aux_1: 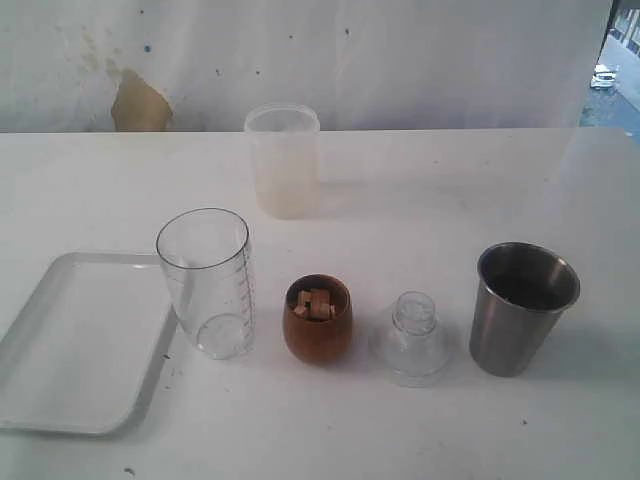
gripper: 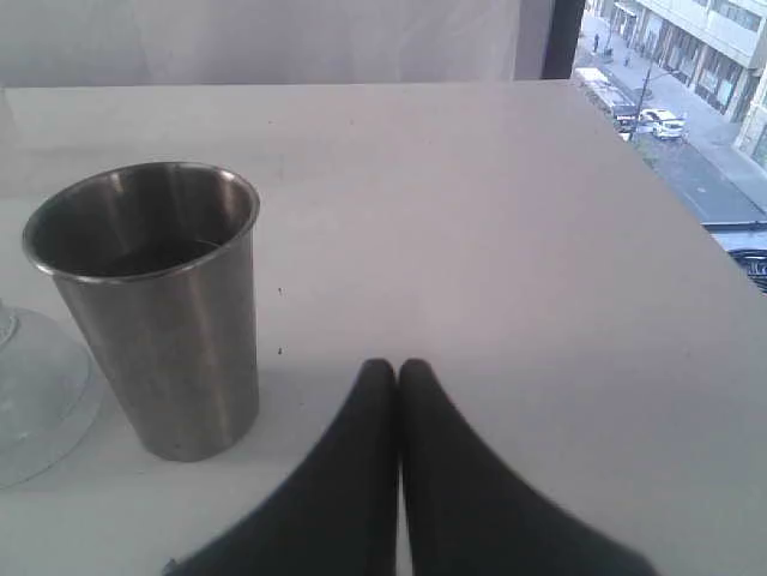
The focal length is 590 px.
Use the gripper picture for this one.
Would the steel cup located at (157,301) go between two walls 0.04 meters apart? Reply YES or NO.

NO

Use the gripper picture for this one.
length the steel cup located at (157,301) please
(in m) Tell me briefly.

0.142 meters, roughly.

